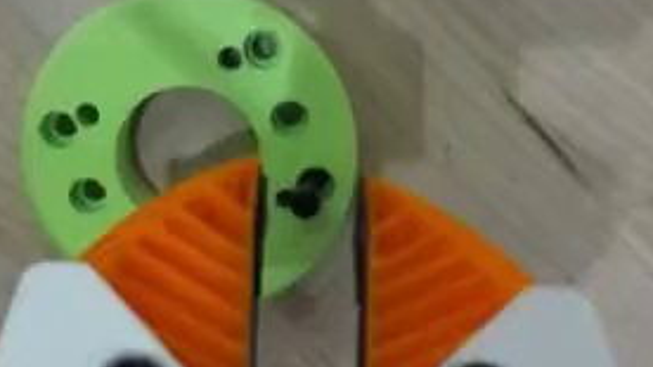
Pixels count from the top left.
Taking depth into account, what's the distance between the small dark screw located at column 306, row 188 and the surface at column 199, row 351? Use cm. It comes to 8.9 centimeters.
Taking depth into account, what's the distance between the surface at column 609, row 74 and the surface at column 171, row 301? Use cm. It comes to 15.2 centimeters.
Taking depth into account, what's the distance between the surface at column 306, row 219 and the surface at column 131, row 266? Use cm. It comes to 7.1 centimeters.
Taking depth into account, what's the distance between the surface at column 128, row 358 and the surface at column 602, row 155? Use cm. It comes to 16.4 centimeters.
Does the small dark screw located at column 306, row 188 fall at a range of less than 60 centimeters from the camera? yes
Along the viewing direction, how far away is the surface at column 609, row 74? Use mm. Depth: 250 millimeters.
